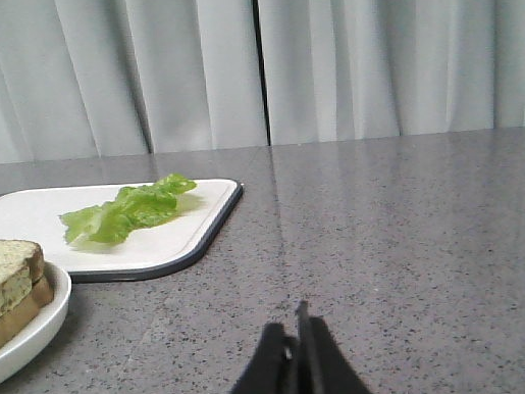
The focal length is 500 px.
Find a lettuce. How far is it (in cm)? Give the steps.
Pixel: (150, 205)
Opposite edges: (65, 240), (193, 182)
Span in the image = √((193 - 65)² + (240 - 182)²) = 141 px
Real span ≈ 13.5 cm
Distance = focal length × real span / span in the image = 500 × 13.5 / 141 = 47.9 cm
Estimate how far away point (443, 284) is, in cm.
34.0
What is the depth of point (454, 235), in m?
0.412
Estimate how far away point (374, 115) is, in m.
0.745
